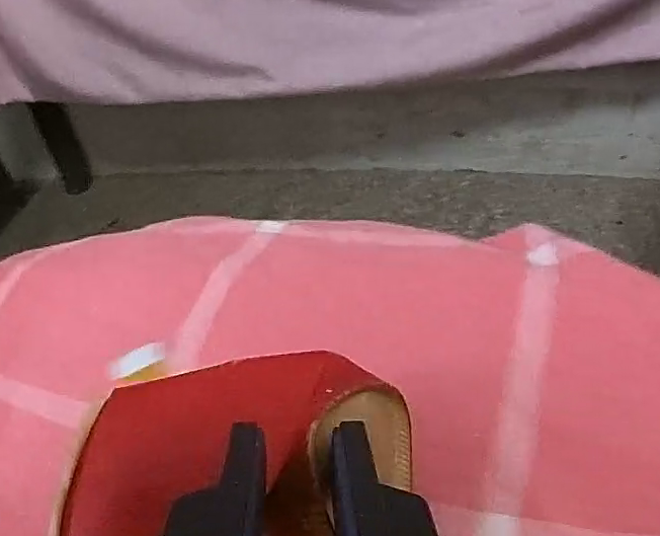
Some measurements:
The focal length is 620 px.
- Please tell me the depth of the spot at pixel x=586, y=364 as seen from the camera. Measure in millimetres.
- roughly 164 millimetres
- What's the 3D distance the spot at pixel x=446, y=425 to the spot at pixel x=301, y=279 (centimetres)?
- roughly 7.8 centimetres
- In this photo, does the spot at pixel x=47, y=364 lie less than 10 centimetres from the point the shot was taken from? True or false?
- false
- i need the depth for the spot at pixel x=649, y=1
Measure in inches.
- roughly 27.8 inches
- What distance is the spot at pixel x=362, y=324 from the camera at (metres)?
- roughly 0.194 metres
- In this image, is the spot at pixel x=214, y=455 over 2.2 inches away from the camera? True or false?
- true
